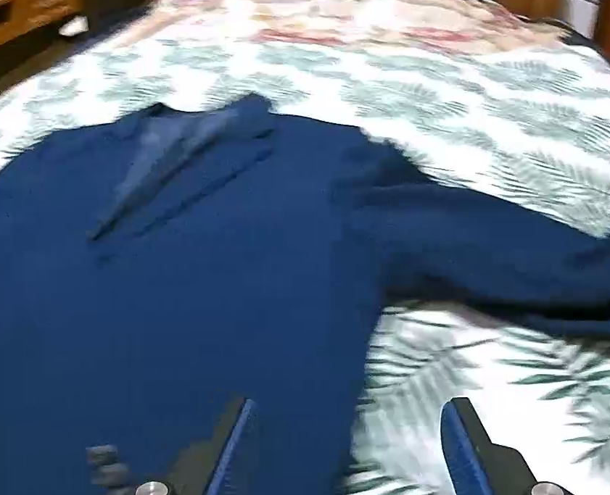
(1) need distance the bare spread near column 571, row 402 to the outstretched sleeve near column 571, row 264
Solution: 11.2 cm
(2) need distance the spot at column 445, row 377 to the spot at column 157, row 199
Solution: 29.6 cm
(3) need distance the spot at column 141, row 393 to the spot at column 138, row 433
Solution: 2.8 cm
